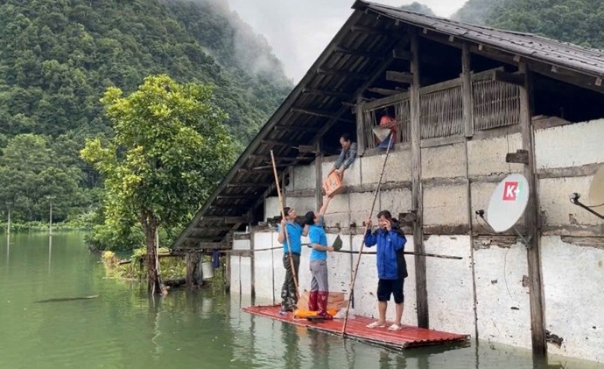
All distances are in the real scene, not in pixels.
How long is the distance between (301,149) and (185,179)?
11.3 feet

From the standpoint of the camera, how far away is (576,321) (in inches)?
241

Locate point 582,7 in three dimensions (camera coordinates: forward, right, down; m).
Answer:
(41.00, 21.56, -13.59)

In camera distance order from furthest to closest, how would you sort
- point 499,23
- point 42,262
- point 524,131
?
point 499,23 > point 42,262 > point 524,131

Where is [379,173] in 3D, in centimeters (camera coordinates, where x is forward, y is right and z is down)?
(891, 129, -19)

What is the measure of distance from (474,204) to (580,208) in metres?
1.49

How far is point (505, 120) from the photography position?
7.05 m

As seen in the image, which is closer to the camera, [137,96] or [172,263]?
[137,96]

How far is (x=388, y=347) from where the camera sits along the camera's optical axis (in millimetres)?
7047

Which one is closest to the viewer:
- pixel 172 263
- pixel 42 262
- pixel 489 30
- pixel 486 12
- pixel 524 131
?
pixel 524 131

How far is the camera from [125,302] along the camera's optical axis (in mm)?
11922

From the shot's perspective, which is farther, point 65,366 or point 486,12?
point 486,12

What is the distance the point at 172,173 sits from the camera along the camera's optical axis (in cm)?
1241

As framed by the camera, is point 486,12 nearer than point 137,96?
No

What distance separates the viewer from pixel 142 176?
12000 millimetres

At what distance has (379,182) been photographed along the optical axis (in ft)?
27.5

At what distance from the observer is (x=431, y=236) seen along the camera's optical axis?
7.89 metres

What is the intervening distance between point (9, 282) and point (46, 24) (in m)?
70.4

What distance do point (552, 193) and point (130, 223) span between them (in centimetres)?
995

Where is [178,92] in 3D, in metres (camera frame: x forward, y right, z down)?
(13.09, -3.04, -2.26)

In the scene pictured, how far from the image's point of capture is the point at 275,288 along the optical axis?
11.5 meters

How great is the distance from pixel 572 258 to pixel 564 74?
6.87ft

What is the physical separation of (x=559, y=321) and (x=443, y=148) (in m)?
2.80
